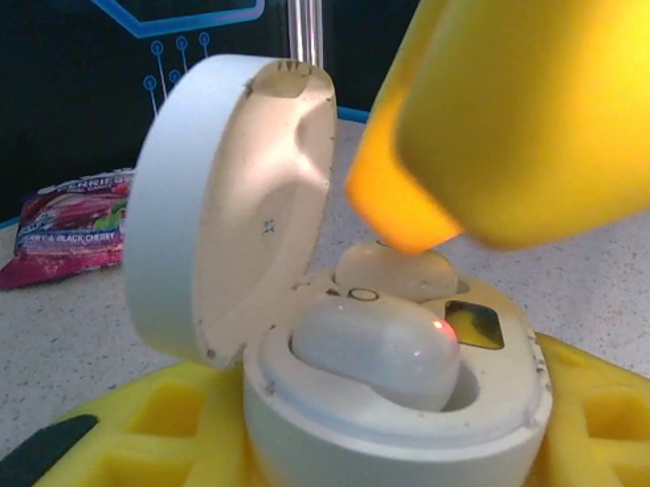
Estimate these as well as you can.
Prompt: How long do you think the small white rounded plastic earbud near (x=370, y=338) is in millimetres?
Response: Probably 20 mm.

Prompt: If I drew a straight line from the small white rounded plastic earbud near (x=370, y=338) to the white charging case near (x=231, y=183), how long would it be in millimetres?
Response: I'd say 24 mm.

